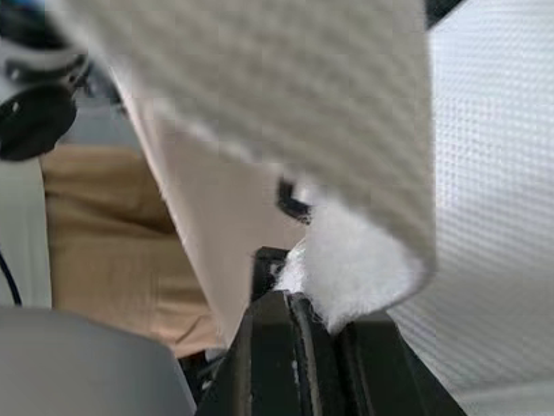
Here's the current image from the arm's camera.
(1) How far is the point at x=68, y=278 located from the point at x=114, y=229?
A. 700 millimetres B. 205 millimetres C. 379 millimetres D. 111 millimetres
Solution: D
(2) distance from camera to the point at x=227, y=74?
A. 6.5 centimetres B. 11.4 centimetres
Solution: A
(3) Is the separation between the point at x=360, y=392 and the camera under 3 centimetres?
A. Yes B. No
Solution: B
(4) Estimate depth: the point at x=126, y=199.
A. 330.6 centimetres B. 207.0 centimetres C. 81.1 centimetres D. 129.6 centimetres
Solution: C
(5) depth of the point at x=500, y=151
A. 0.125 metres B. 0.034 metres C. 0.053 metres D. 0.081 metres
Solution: A
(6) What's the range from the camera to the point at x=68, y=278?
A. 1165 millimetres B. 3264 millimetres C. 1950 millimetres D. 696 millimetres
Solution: D
